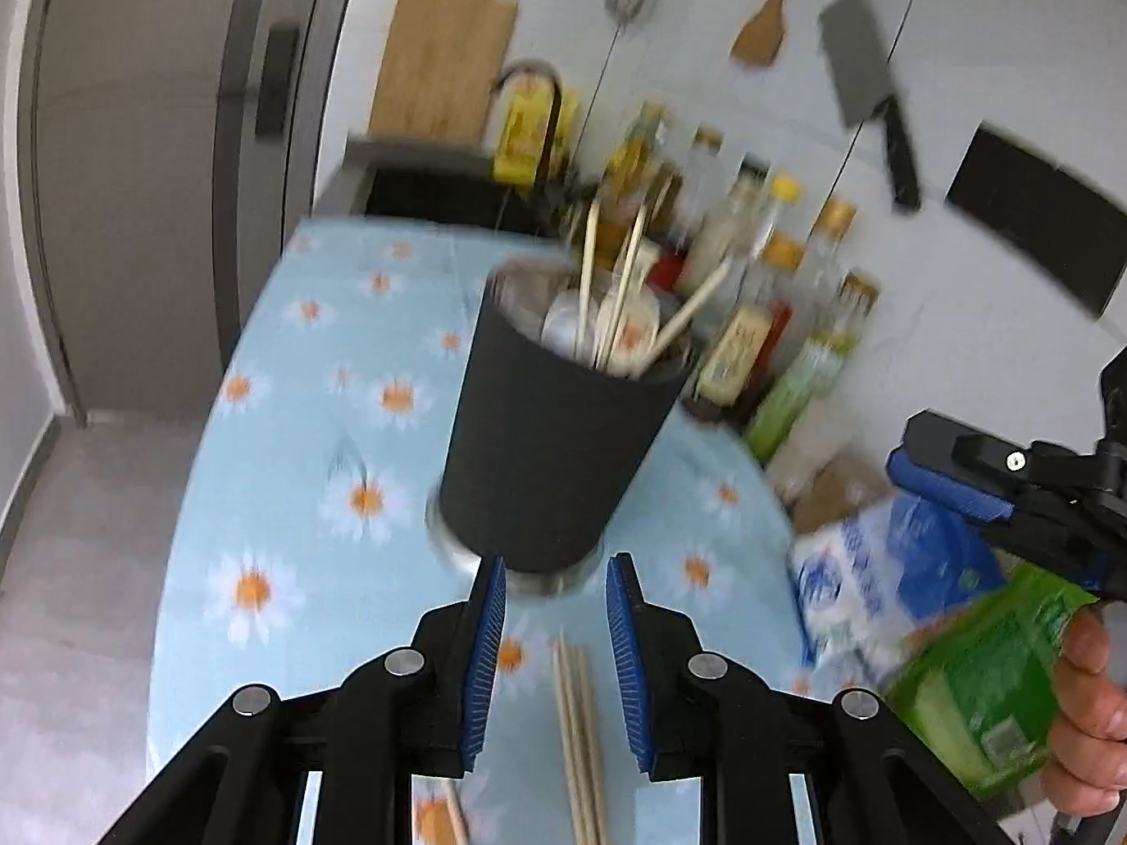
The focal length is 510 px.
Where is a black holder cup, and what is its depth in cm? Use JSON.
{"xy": [549, 445], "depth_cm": 22.4}
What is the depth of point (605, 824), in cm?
20.3
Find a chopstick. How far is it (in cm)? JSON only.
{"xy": [590, 242], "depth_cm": 26.8}
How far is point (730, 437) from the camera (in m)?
0.49
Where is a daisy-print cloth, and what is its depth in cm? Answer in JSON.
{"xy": [303, 563], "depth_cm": 26.5}
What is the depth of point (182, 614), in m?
0.21
